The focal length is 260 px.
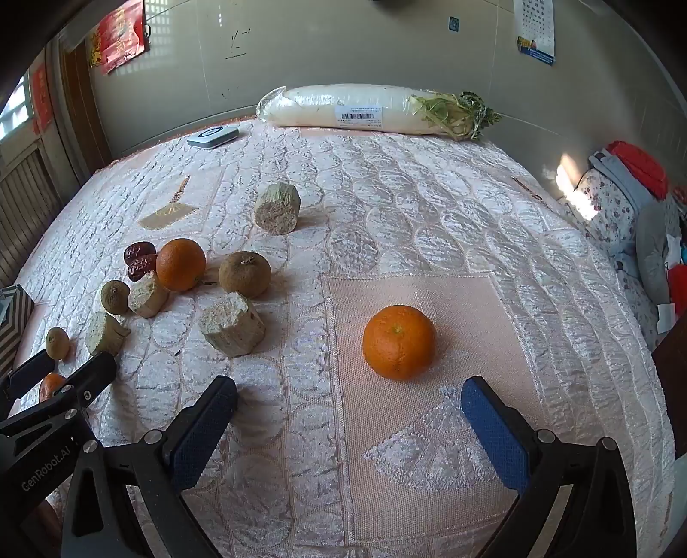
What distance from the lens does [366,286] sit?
0.477ft

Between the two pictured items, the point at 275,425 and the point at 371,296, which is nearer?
the point at 275,425

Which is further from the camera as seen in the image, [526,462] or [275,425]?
[275,425]

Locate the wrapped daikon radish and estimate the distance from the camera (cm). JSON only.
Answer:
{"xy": [343, 108], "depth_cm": 27.0}

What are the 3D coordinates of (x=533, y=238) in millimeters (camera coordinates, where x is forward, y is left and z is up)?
(171, -154, 55)

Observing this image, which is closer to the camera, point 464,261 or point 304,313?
point 304,313

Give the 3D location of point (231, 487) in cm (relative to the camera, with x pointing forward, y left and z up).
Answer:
(8.3, 4.7, -7.6)

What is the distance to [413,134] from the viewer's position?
30.0cm

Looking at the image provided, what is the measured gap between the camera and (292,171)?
23.3 centimetres

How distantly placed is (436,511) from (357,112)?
0.382 m

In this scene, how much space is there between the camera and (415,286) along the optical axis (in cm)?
14.5

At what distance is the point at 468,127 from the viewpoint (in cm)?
26.4

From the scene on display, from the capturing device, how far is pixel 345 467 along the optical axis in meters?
0.092

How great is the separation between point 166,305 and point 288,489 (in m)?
0.128

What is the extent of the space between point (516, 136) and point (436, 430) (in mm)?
1002

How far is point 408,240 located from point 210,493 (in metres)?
0.181

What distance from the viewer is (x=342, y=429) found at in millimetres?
101

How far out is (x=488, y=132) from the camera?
2.068 ft
